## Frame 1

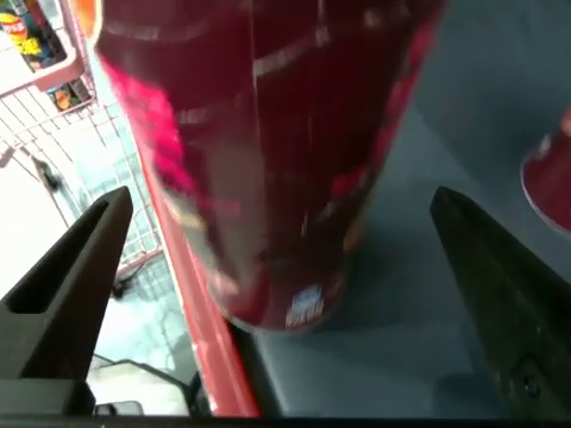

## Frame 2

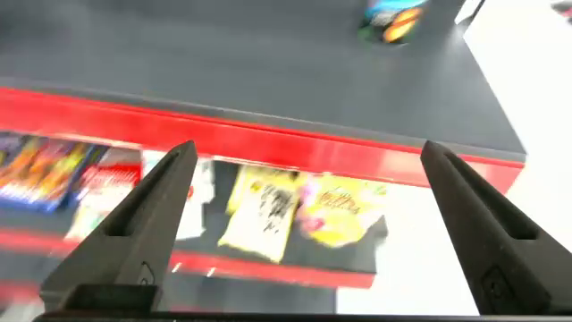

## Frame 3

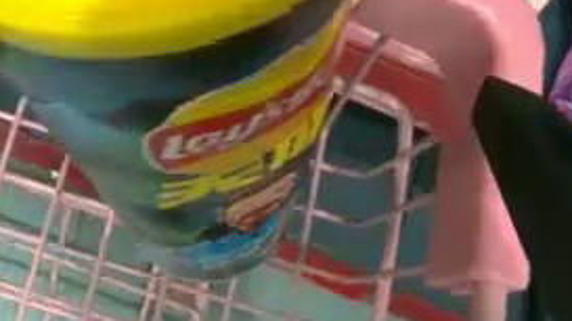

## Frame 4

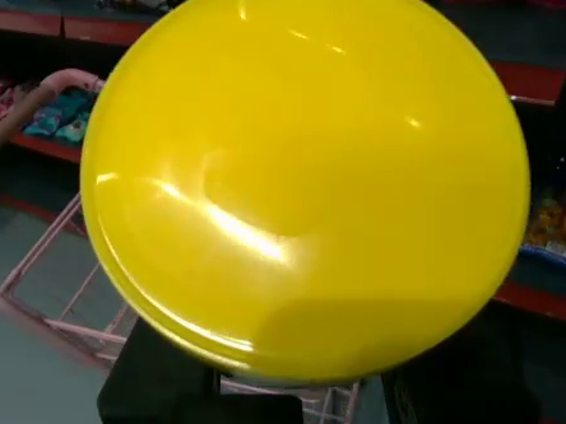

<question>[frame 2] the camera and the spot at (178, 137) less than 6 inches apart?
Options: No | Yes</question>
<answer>No</answer>
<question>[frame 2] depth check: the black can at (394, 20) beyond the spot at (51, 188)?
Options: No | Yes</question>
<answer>No</answer>
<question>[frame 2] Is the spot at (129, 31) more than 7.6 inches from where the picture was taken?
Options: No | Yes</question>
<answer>Yes</answer>
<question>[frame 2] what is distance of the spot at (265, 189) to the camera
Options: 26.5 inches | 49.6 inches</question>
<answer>26.5 inches</answer>
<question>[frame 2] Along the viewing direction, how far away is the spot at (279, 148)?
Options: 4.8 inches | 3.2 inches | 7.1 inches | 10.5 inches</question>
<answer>10.5 inches</answer>
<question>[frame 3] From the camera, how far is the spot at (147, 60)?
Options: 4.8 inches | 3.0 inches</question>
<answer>3.0 inches</answer>
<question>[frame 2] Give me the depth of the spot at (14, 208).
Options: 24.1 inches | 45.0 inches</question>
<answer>24.1 inches</answer>
